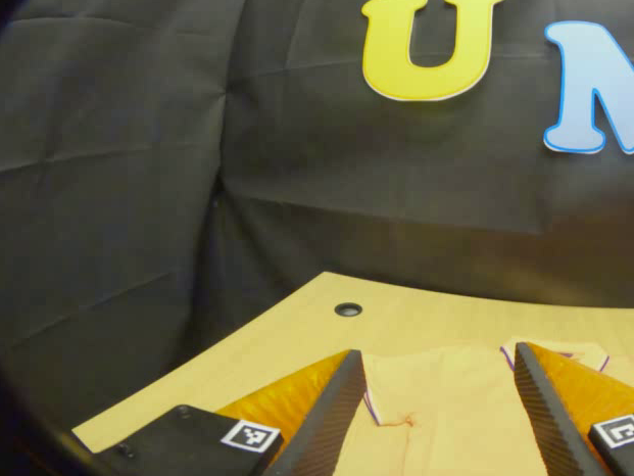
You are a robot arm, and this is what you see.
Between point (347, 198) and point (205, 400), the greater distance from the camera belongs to point (347, 198).
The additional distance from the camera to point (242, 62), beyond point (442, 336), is 39 centimetres.
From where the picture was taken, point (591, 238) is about 48 centimetres away.
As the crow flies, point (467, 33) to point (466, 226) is 51 centimetres.
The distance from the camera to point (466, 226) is 63 centimetres.
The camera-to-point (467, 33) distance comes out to 54 centimetres.
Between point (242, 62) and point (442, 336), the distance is 107 centimetres.
